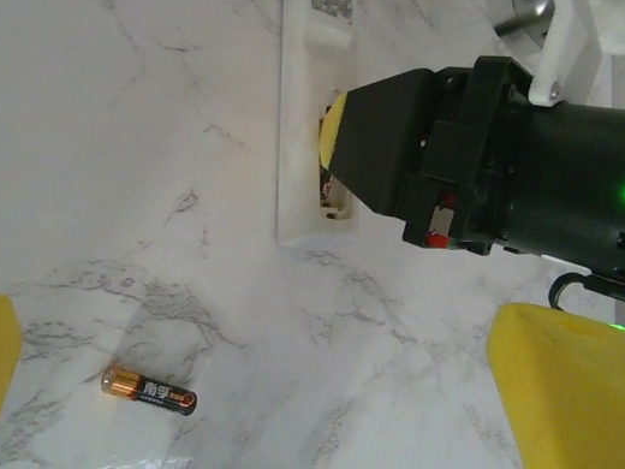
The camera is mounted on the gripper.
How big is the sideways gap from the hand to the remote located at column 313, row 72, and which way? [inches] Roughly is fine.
Maybe 1 in to the right.

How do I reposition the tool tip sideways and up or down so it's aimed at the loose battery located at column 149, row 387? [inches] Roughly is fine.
Needs 2 in to the left and 4 in down to point at the loose battery located at column 149, row 387.

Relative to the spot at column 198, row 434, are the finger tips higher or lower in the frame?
The finger tips are higher in the frame.

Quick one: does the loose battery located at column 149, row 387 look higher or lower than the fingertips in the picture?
The loose battery located at column 149, row 387 is lower in the picture.

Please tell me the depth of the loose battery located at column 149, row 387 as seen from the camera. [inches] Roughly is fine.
Around 7 in.

